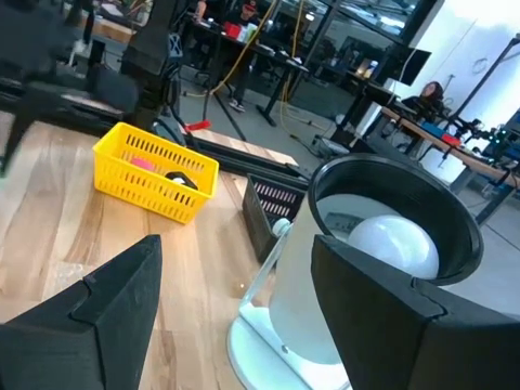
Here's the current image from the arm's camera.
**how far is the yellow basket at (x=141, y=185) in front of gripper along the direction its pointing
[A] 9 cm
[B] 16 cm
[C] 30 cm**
C

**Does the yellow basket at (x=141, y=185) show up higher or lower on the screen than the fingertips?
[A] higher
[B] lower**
A

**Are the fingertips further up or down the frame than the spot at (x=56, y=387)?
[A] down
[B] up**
B

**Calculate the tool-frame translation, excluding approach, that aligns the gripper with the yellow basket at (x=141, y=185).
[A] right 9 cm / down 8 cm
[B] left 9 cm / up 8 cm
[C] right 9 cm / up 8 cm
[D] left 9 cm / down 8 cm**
D

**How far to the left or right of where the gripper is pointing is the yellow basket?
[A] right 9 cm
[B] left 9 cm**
B

